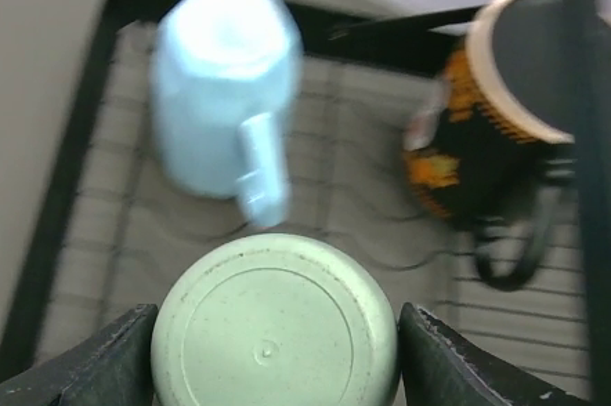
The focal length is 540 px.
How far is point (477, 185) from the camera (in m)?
0.316
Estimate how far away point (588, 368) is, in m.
0.119
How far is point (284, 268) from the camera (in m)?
0.123
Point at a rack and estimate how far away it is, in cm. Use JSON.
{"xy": [54, 195], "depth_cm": 31.4}
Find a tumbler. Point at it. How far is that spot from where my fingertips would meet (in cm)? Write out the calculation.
Where the fingertips would meet: pixel (278, 319), depth ≈ 14.9 cm
Tumbler: pixel (277, 366), depth ≈ 11.8 cm
Ahead = object depth - fingertip depth = 11.8 - 14.9 = -3.1 cm
Right of the fingertips ≈ -0.1 cm
Down from the fingertips ≈ 0.6 cm
Straight-line distance = sqrt(ahead^2 + right^2 + down^2) = sqrt((-3.1)^2 + (-0.1)^2 + 0.6^2) = 3.2 cm
